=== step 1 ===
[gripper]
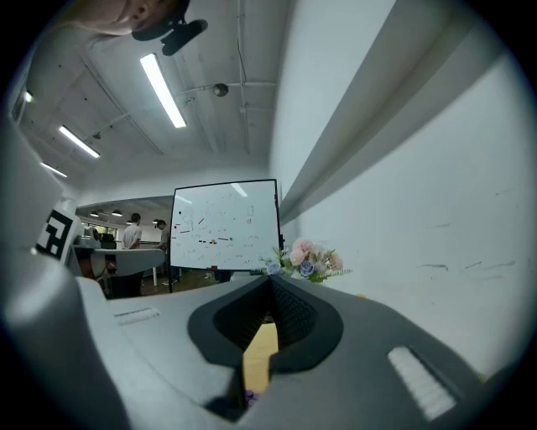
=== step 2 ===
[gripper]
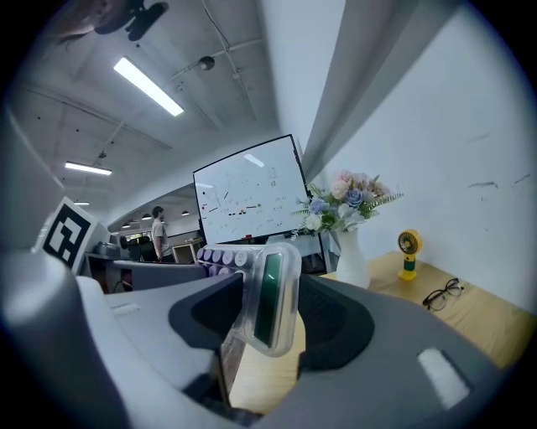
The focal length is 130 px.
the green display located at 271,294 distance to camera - 8 cm
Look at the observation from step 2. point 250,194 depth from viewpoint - 117 cm
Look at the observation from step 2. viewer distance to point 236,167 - 119 cm
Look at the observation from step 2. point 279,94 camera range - 121 cm
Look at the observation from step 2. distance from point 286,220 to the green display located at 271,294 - 103 cm
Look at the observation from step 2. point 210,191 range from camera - 126 cm
